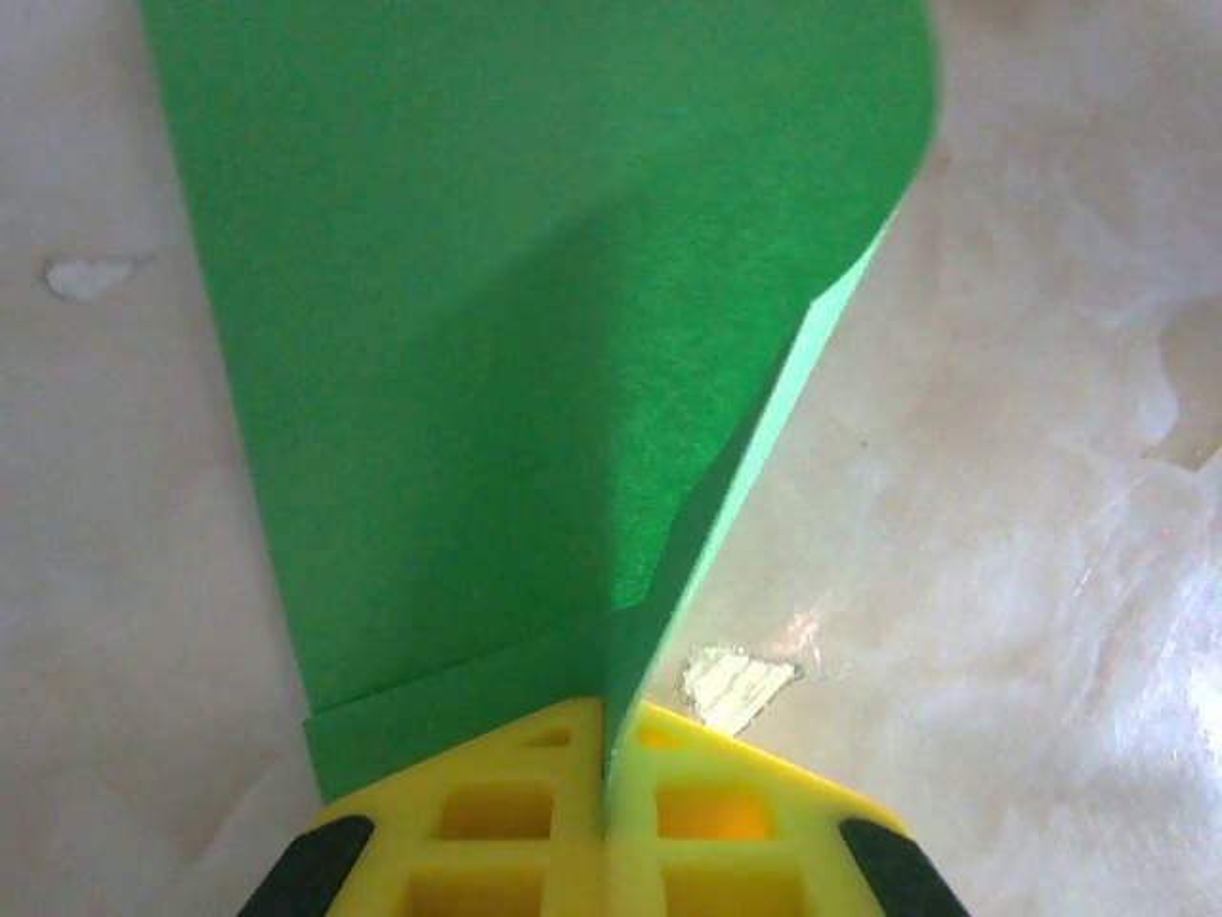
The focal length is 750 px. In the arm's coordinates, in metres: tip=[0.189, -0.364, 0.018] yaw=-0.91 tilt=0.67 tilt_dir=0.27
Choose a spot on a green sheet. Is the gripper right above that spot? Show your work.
Green sheet: at (520, 243)
Going straight down, the gripper lands at: (592, 731)
Offset right in the image ≈ -0.012 m
Offset up in the image ≈ 0.064 m
Image right, in the arm's axes = (cos(yaw), sin(yaw)) = (cos(-0.91), sin(-0.91)) = (0.614, -0.790)
Image up, in the arm's axes = (-sin(yaw), cos(yaw)) = (0.790, 0.614)
Move = offset right × image right + offset up × image up = -0.012 × (0.614, -0.790) + 0.064 × (0.790, 0.614) = (0.043, 0.049) m
New position = tip + move = (0.189, -0.364) + (0.043, 0.049) = (0.232, -0.315) m
Length of the move = √(0.043² + 0.049²) = 0.065 m
Lined up (within 0.02 m)? 0.065 ≥ 0.02, so no
